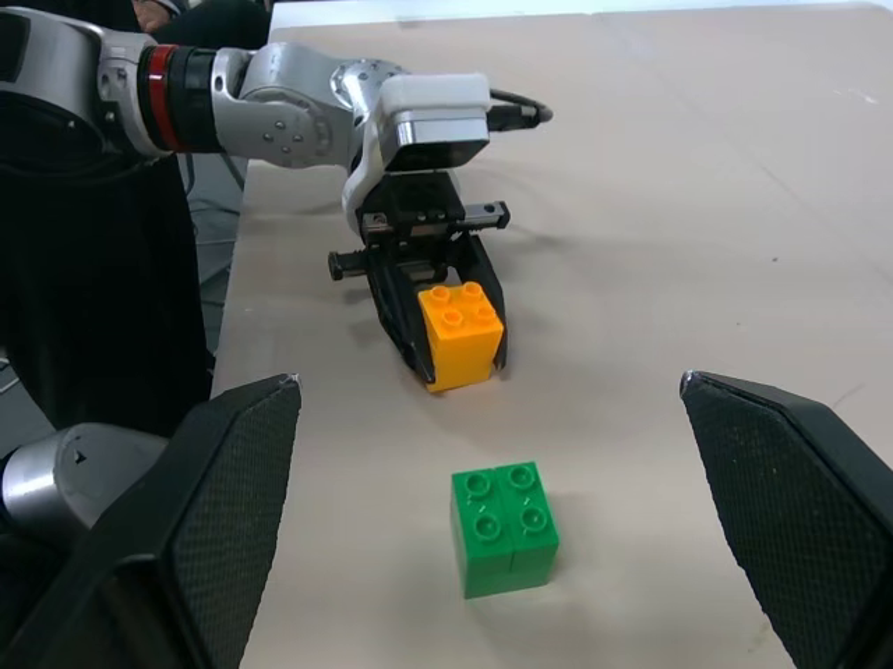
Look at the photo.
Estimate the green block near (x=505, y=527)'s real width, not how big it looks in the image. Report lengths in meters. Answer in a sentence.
For the green block near (x=505, y=527), the width is 0.032 m.
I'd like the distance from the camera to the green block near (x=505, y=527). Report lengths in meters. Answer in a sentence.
The camera is separated from the green block near (x=505, y=527) by 0.181 m.
